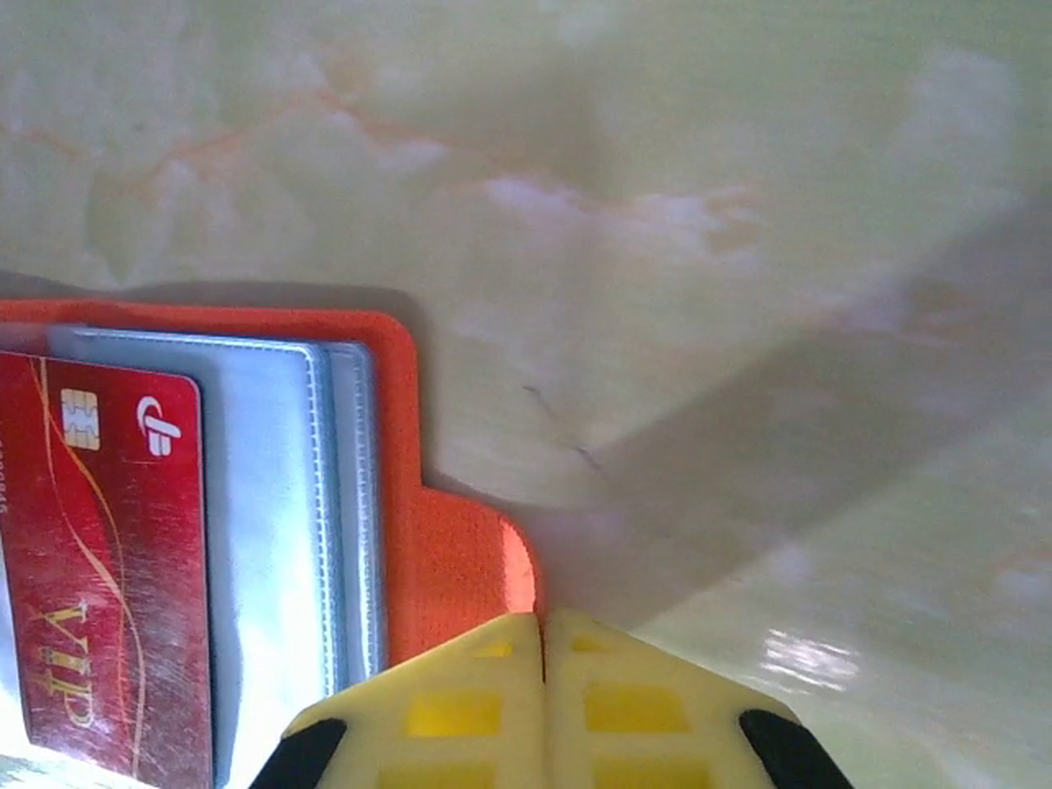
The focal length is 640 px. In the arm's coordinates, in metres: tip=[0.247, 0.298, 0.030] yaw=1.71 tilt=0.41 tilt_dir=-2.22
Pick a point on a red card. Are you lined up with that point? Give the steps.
Red card: at (101, 442)
Spot straight below the gripper: (572, 593)
Offset right in the picture ≈ -0.087 m
Offset up in the picture ≈ 0.026 m
Picture right, in the arm's axes = (cos(yaw), sin(yaw)) = (cos(1.71), sin(1.71)) = (-0.139, 0.990)
Picture up, in the arm's axes = (-sin(yaw), cos(yaw)) = (-0.990, -0.139)
Move = offset right × picture right + offset up × picture up = -0.087 × (-0.139, 0.990) + 0.026 × (-0.990, -0.139) = (-0.014, -0.090) m
New position = tip + move = (0.247, 0.298) + (-0.014, -0.090) = (0.233, 0.208) m
Length of the move = √((-0.014)² + (-0.090)²) = 0.091 m
Lined up (within 0.02 m)? 0.091 ≥ 0.02, so no
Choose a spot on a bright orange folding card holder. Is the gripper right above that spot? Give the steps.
Bright orange folding card holder: at (457, 559)
Spot straight below the gripper: (572, 593)
Offset right in the picture ≈ -0.019 m
Offset up in the picture ≈ 0.006 m
Picture right, in the arm's axes = (cos(yaw), sin(yaw)) = (cos(1.71), sin(1.71)) = (-0.139, 0.990)
Picture up, in the arm's axes = (-sin(yaw), cos(yaw)) = (-0.990, -0.139)
Move = offset right × picture right + offset up × picture up = -0.019 × (-0.139, 0.990) + 0.006 × (-0.990, -0.139) = (-0.003, -0.020) m
New position = tip + move = (0.247, 0.298) + (-0.003, -0.020) = (0.244, 0.278) m
Length of the move = √((-0.003)² + (-0.020)²) = 0.02022 m
Lined up (within 0.02 m)? 0.02022 ≥ 0.02, so no
